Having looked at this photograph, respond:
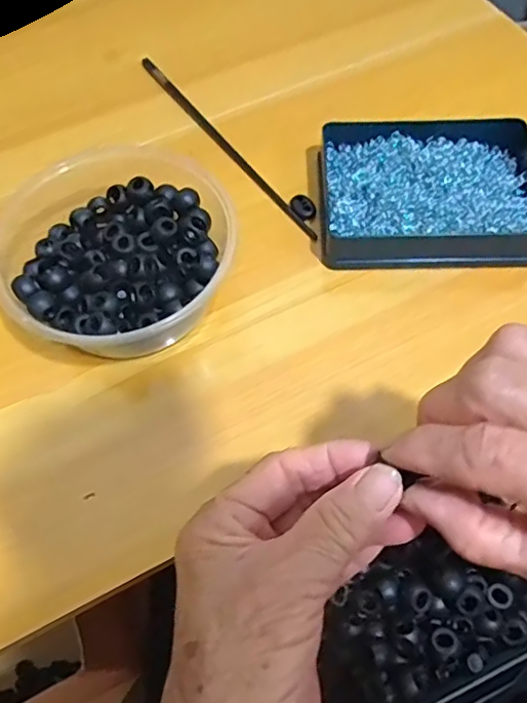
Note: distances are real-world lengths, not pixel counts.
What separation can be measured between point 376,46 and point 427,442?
1.626 feet

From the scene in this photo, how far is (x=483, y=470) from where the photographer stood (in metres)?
0.180

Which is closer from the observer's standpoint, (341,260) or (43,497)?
(43,497)

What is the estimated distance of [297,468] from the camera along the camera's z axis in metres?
0.233

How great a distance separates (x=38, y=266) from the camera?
14.23 inches

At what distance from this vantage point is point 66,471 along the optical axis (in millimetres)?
332

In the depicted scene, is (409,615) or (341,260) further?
(341,260)

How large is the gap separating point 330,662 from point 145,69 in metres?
0.470

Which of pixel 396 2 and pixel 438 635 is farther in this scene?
pixel 396 2

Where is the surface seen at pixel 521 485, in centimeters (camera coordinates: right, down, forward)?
(7.8, 4.1, 17.4)

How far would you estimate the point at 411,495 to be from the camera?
0.213 metres

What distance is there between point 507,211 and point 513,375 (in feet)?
0.776

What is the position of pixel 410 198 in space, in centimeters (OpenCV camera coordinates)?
(10.1, -10.5, 39.7)

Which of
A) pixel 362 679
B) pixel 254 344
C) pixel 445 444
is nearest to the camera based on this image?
pixel 445 444

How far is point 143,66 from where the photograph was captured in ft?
1.628

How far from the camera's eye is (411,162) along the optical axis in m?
0.410

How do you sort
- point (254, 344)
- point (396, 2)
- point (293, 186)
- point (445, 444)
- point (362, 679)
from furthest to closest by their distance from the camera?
1. point (396, 2)
2. point (293, 186)
3. point (254, 344)
4. point (362, 679)
5. point (445, 444)

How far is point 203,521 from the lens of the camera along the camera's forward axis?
223 millimetres

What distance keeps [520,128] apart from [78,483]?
1.230 ft

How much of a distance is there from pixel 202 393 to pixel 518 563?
204 mm

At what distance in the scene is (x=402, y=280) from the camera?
38.0 cm

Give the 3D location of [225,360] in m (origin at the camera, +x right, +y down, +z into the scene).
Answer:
(-0.024, 0.006, 0.363)
